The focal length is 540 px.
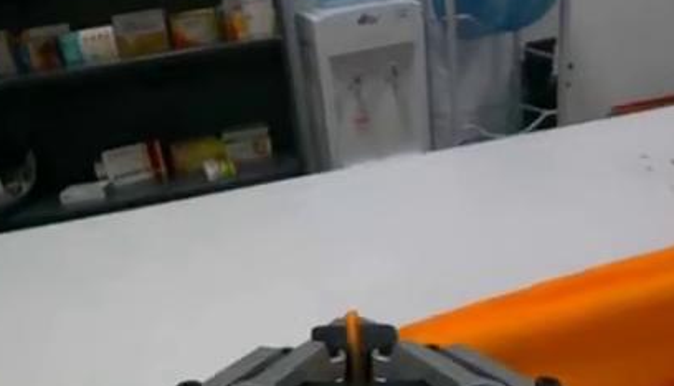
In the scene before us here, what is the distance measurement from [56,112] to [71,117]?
44 millimetres

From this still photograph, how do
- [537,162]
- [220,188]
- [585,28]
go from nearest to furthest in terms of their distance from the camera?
[537,162], [220,188], [585,28]

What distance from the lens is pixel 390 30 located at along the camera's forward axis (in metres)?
1.42

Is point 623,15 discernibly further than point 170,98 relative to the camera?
Yes

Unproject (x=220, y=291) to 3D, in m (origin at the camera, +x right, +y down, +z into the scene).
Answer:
(-0.093, 0.078, 0.427)

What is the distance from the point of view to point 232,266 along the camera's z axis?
45.8 centimetres

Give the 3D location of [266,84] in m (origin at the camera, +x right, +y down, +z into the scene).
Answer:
(-0.228, -0.348, 1.754)

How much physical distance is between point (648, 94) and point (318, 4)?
1378 millimetres

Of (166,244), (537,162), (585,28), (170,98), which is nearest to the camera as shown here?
(166,244)

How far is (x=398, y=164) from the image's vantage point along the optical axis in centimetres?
62.1

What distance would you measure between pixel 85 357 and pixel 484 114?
1803 millimetres

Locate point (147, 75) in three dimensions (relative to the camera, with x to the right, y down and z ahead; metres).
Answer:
(-0.588, -0.366, 1.675)

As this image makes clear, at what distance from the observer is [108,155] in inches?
64.25

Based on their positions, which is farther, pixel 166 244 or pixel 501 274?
pixel 166 244

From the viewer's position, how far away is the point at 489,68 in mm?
1920

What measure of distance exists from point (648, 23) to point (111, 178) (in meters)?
1.93

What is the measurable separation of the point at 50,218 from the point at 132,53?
529mm

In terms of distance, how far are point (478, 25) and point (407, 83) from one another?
262 millimetres

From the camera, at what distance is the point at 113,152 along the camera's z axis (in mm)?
1636

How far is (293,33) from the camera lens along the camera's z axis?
163.8cm

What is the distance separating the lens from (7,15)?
1.56 m

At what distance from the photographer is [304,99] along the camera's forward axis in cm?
170.8
